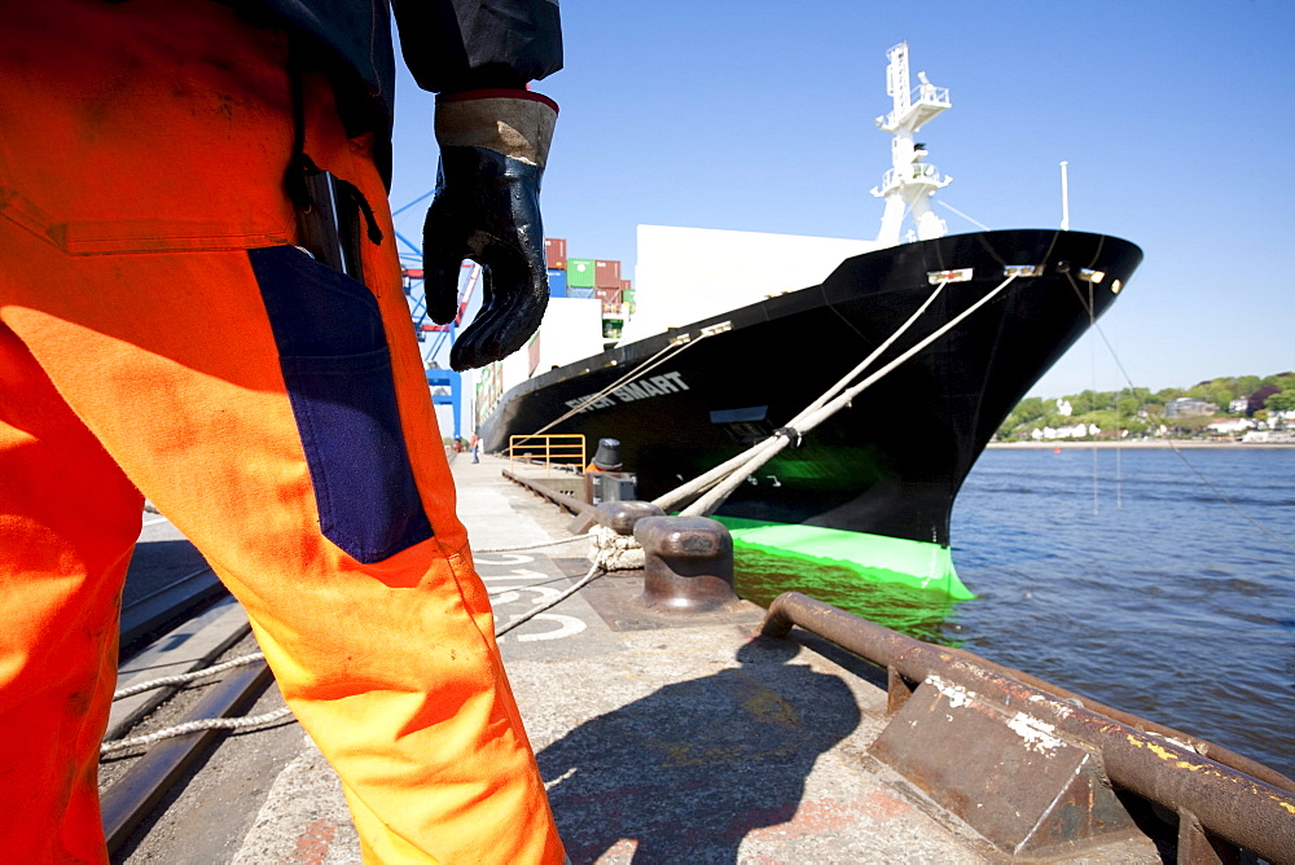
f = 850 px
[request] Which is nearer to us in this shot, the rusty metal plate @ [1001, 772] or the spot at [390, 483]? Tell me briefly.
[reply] It's the spot at [390, 483].
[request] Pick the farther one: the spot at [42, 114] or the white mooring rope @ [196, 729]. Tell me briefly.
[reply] The farther one is the white mooring rope @ [196, 729].
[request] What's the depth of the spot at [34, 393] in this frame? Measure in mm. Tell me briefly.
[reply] It's roughly 1144 millimetres from the lens.
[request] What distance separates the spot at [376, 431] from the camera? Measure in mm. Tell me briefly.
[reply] The camera is 1198 millimetres from the spot at [376, 431].
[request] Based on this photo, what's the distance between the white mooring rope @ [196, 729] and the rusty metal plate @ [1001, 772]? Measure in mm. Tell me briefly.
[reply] They're about 2377 millimetres apart.
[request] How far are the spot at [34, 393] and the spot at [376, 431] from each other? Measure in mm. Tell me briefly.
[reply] Just about 447 millimetres.
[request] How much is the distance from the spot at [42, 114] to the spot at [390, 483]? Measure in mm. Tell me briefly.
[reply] Looks like 635 millimetres.
